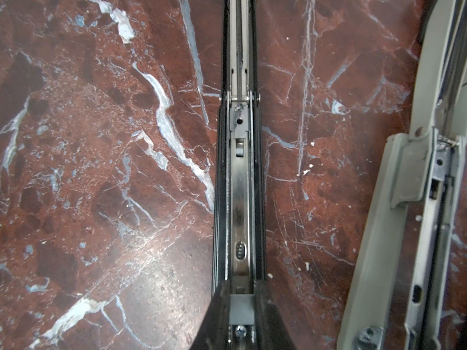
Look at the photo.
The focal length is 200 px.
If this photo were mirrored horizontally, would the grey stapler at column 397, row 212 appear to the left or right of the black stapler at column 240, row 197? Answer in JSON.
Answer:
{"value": "left"}
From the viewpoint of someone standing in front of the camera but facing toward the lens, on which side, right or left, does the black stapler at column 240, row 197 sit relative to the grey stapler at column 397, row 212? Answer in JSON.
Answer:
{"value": "right"}
